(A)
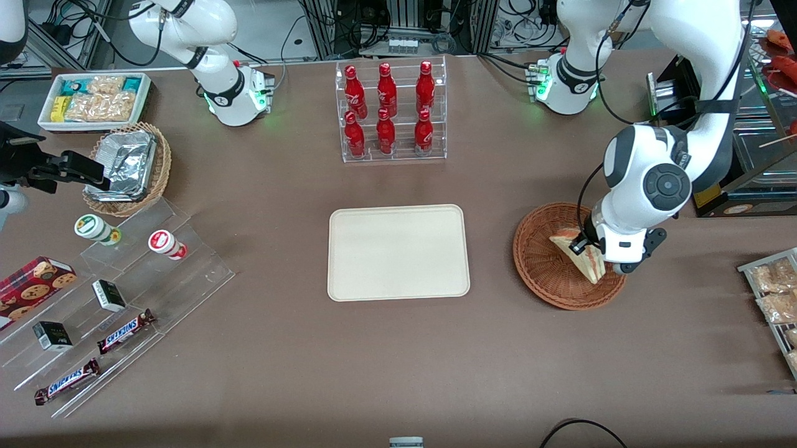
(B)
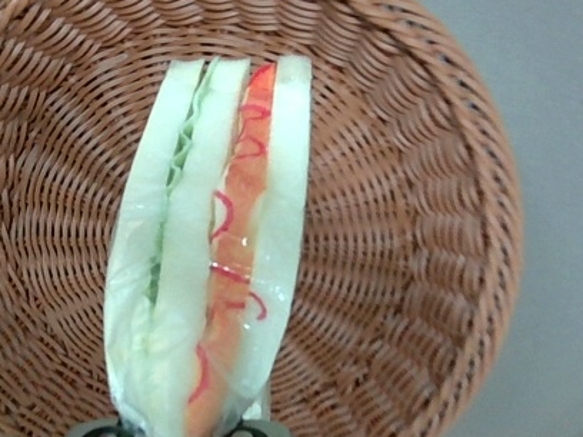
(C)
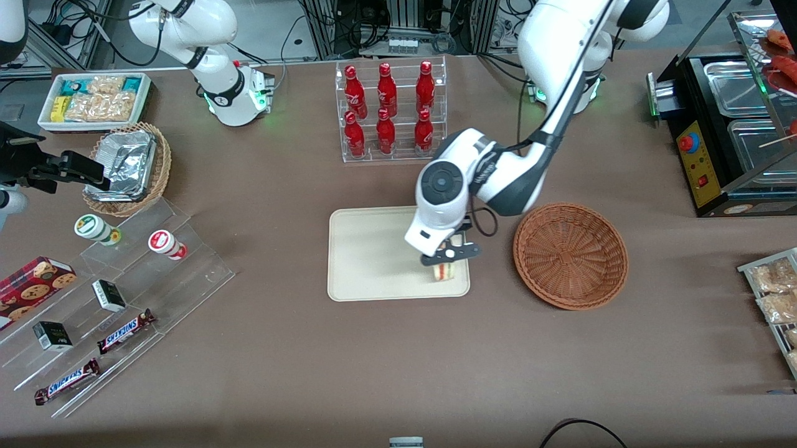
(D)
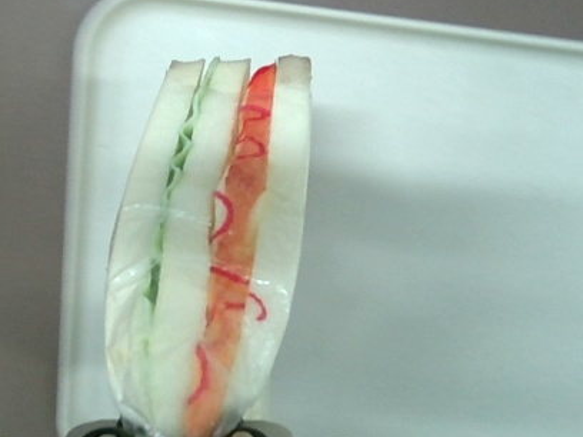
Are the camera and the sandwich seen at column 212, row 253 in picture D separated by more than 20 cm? no
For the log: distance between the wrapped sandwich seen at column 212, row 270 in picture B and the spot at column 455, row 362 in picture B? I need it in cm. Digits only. 16.8
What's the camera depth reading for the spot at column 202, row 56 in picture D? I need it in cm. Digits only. 26.2
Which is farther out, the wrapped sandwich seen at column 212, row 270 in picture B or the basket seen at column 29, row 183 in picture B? basket
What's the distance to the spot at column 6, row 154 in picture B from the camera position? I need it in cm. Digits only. 27.9
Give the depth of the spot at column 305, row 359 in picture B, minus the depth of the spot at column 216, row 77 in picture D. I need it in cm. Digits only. 13.3
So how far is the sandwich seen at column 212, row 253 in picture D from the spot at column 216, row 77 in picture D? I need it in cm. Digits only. 6.7
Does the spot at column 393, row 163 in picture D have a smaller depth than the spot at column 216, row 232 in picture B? no
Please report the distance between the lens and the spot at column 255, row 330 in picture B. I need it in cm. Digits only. 13.1
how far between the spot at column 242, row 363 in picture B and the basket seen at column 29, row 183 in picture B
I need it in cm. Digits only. 21.4
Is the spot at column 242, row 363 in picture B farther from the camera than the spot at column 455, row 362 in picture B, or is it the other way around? spot at column 455, row 362 in picture B
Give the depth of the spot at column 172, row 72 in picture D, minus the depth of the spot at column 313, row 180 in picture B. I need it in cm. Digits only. -10.0
